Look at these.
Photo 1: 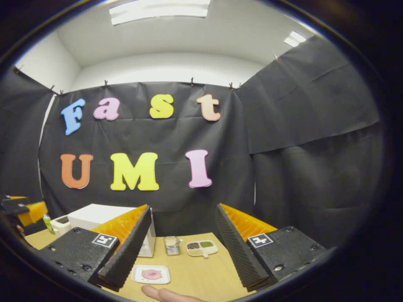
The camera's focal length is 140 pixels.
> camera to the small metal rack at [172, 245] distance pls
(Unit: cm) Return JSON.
{"answer_cm": 51.8}
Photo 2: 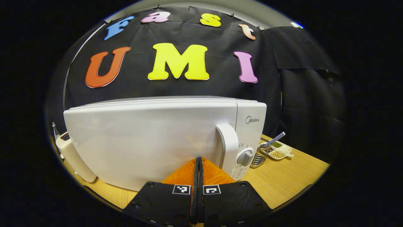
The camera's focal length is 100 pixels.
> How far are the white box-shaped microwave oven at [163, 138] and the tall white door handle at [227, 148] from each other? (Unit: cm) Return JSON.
{"answer_cm": 7.5}
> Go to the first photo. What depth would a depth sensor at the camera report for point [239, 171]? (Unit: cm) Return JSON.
{"answer_cm": 99.9}
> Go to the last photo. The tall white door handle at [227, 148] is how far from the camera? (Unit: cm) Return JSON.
{"answer_cm": 10.8}
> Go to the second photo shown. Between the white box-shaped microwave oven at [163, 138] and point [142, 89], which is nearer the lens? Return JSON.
{"answer": "white box-shaped microwave oven at [163, 138]"}
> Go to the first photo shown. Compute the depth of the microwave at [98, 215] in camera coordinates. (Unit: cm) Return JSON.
{"answer_cm": 46.0}
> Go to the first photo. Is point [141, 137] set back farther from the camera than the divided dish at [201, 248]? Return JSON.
{"answer": true}
